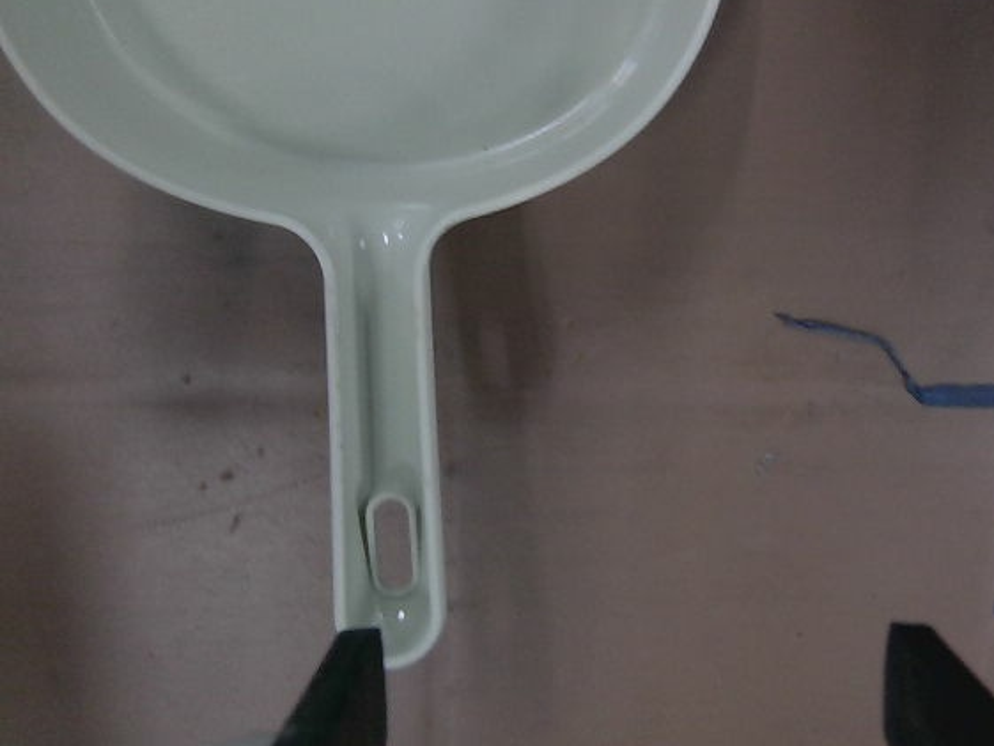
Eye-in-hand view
jaw alignment to the handle at 376,256 (centimeters; count left and up as positive): [+6.8, +7.5]
forward end effector travel left to the handle at 376,256 (centimeters): 8.7
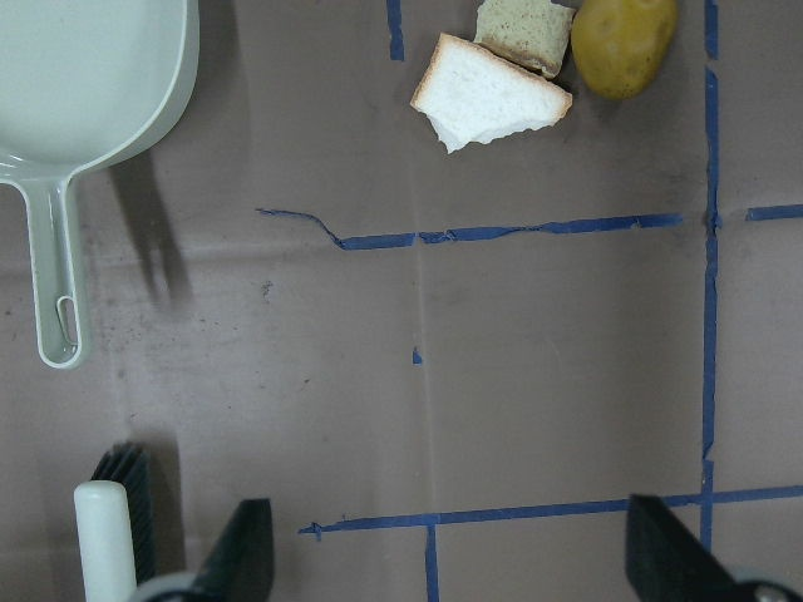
jaw alignment to the handle at 57,269 (centimeters; use signs: + is left and up): [+24.5, +5.3]
forward end effector travel left to the pale dustpan (centimeters): 30.1
